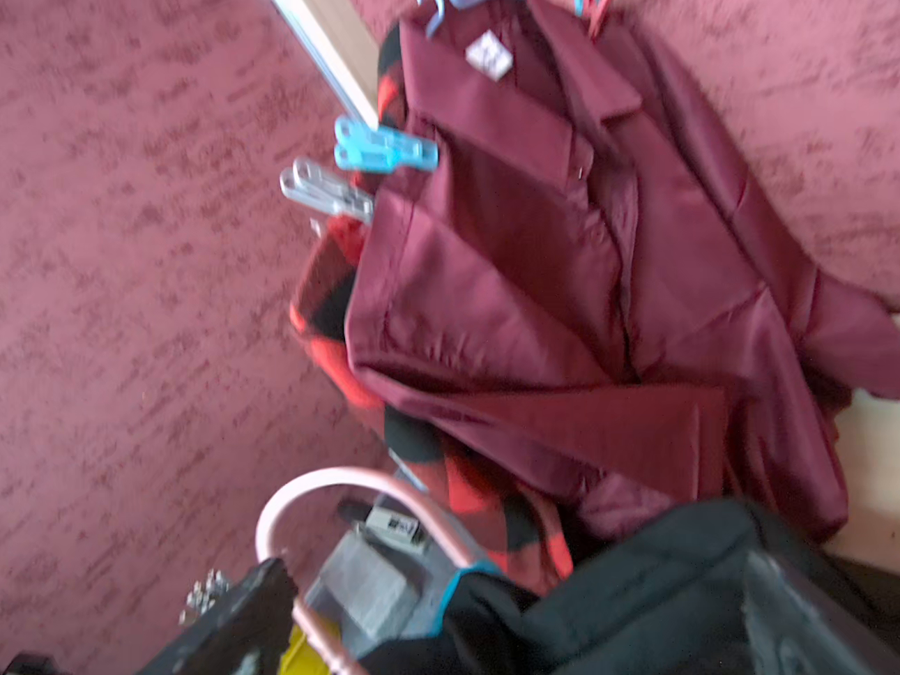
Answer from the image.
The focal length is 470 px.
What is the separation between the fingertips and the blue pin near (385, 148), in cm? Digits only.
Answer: 22.8
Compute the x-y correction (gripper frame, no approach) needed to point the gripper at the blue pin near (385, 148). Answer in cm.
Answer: 7.3 left; 5.0 up
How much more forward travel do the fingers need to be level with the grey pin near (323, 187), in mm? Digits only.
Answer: 197
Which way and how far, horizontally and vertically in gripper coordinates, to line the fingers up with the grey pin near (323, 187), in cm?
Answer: 10.6 left; 3.3 up
